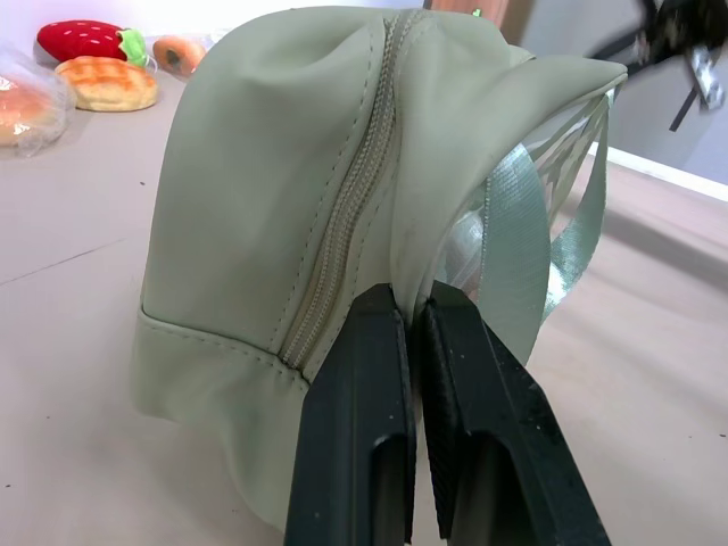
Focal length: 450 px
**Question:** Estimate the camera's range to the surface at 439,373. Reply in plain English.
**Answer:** About 68 mm from the camera.

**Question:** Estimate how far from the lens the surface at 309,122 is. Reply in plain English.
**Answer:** 105 mm or so.

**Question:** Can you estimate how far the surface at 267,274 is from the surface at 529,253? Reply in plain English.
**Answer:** 70 mm or so.

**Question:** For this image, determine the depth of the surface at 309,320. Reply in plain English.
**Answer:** 116 mm or so.

